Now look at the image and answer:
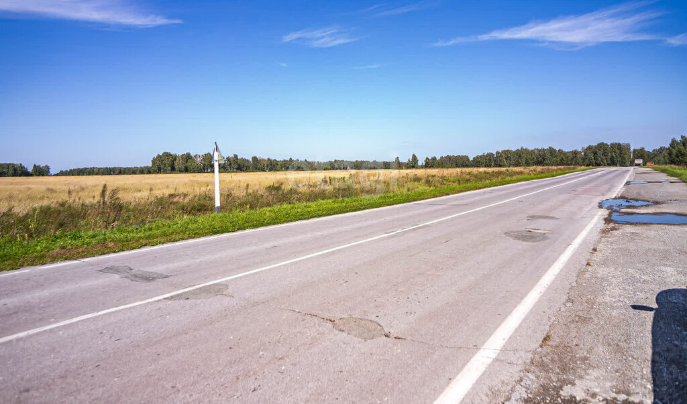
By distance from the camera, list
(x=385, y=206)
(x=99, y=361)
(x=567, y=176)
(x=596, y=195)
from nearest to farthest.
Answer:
1. (x=99, y=361)
2. (x=385, y=206)
3. (x=596, y=195)
4. (x=567, y=176)

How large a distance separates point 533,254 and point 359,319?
477 centimetres

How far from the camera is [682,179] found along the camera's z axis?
3262 cm

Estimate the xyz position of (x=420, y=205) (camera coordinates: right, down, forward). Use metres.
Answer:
(3.48, 0.15, 16.84)

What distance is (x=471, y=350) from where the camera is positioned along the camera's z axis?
11.9 ft

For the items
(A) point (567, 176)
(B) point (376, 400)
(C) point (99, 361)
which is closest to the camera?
(B) point (376, 400)

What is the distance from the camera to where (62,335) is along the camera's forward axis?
402 cm

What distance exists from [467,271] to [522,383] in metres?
3.27

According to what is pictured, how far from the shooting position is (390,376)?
3.18m

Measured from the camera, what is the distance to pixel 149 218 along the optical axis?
1327 cm

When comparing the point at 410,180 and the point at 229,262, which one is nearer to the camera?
the point at 229,262

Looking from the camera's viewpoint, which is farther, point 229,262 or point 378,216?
point 378,216

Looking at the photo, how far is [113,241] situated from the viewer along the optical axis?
9.10 meters

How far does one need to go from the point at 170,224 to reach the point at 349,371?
10.1m

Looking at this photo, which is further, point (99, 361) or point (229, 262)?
point (229, 262)

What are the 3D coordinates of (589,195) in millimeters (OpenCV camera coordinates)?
(13575, -370, 20688)

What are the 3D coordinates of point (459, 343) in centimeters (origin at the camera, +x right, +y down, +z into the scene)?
(117, 143, 379)

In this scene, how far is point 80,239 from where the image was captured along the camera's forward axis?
30.5ft

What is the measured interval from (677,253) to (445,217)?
20.4 feet

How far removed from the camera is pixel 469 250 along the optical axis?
7.74m

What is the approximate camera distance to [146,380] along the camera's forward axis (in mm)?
3148

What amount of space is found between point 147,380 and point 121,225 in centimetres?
1015

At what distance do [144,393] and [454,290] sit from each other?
3.95 m
